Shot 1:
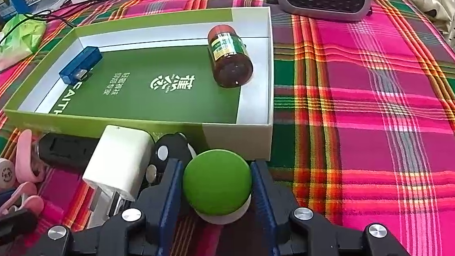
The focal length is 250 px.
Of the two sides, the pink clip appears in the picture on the left.
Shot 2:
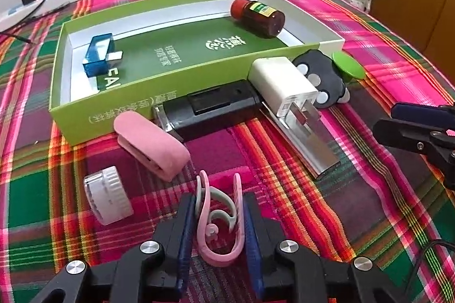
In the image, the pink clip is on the left.
